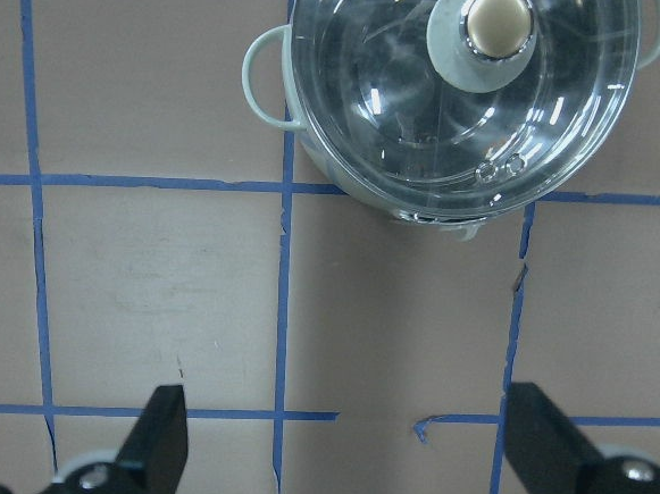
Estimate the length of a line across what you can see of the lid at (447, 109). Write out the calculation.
Actual span: about 22.3 cm
Endpoints: (305, 109), (620, 109)
Span in the image = 620 - 305 = 315 px
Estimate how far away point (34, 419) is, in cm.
55.1
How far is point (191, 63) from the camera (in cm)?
48.6
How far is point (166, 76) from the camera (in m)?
0.487
